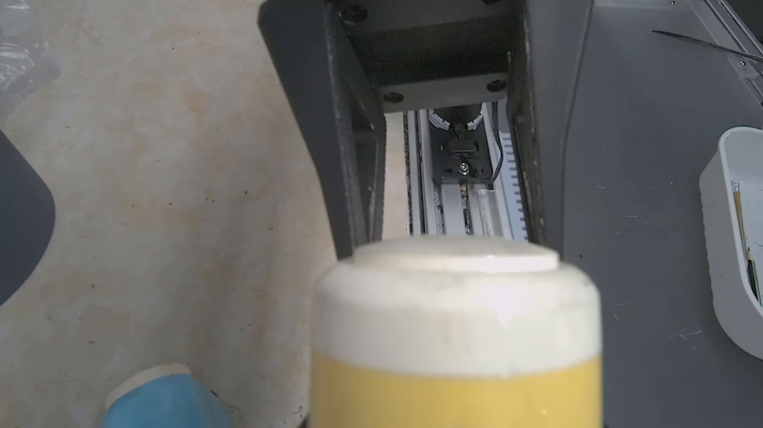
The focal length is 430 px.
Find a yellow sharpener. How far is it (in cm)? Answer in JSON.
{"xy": [455, 424], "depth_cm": 5.4}
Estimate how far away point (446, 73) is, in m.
0.152
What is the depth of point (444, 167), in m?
0.485
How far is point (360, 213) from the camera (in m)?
0.118
